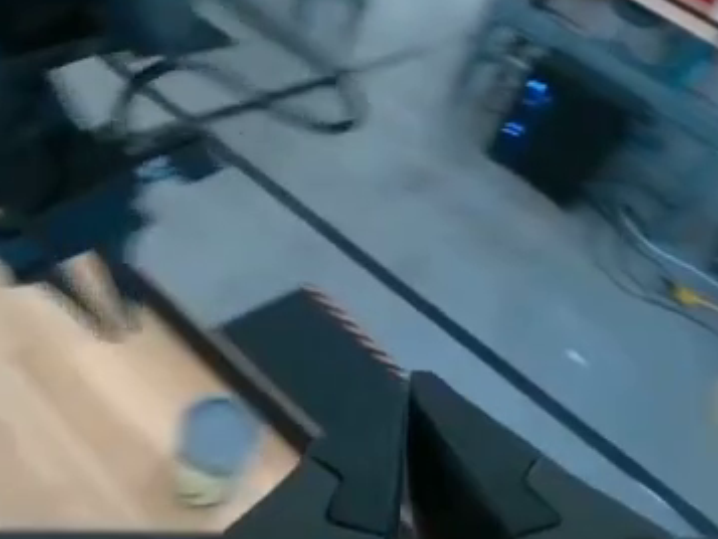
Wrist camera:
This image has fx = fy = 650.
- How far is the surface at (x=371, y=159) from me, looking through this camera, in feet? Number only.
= 8.8
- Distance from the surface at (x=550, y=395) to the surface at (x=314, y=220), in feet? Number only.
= 3.2
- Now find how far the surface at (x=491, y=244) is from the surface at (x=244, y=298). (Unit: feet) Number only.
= 3.5
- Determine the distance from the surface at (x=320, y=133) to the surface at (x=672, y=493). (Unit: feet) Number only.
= 6.0
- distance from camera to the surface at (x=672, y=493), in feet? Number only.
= 6.3
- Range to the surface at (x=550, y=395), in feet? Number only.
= 6.7
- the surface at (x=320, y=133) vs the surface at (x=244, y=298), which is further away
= surface at (x=320, y=133)
